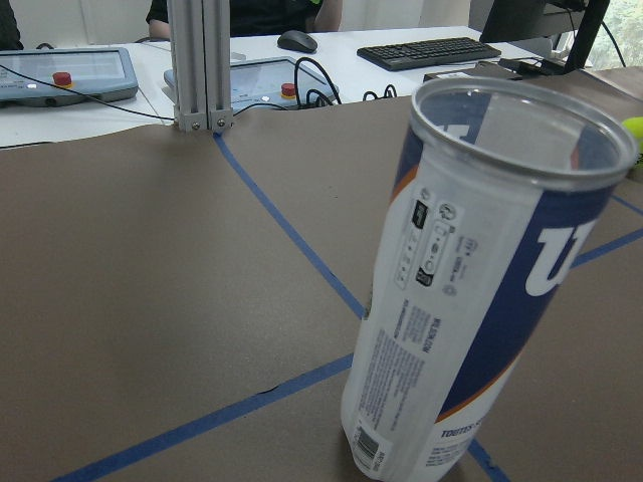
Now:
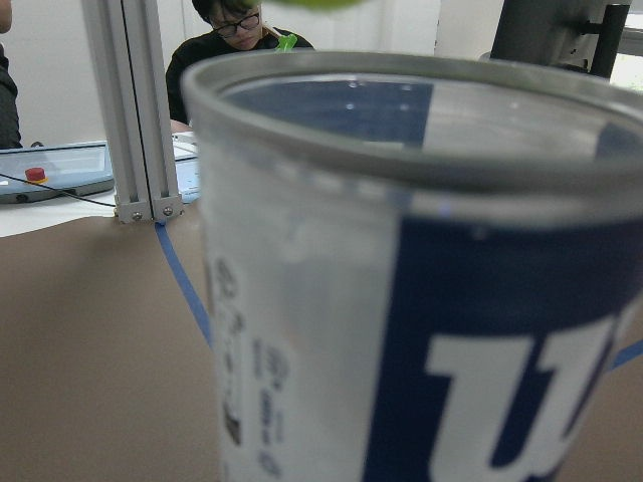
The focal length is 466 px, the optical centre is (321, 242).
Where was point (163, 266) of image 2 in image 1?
[230, 171]
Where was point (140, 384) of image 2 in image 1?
[243, 259]
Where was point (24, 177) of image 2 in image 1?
[51, 81]
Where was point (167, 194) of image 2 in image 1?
[221, 107]
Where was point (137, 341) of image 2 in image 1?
[230, 229]
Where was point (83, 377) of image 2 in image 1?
[198, 253]
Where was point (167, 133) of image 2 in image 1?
[226, 50]
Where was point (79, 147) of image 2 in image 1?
[92, 51]
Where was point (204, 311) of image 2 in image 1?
[276, 208]
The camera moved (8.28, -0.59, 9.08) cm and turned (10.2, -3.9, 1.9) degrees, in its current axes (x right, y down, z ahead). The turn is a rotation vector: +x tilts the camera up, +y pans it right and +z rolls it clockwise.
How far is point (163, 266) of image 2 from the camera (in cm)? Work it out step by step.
In image 1: (230, 171)
Lens distortion: small
With the camera's turn undone = (230, 171) rotated by (-10.2, 3.9, -1.9) degrees = (263, 257)
Shift in x = 263 − 163 = 100 px
Pixels from centre = 263 − 321 = -58 px
Depth = (focal length × move right − pixels from centre × move ahead) ÷ shift = (466 × 8.28 − (-58) × 9.08) ÷ 100 = (3858.48 − (-526.64)) ÷ 100 = 4385.12 ÷ 100 = 43.9 cm
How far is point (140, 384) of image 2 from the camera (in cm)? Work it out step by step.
In image 1: (243, 259)
Lens distortion: small
With the camera's turn undone = (243, 259) rotated by (-10.2, 3.9, -1.9) degrees = (276, 345)
Shift in x = 276 − 140 = 136 px
Pixels from centre = 276 − 321 = -45 px
Depth = (focal length × move right − pixels from centre × move ahead) ÷ shift = (466 × 8.28 − (-45) × 9.08) ÷ 136 = (3858.48 − (-408.6)) ÷ 136 = 4267.08 ÷ 136 = 31.4 cm
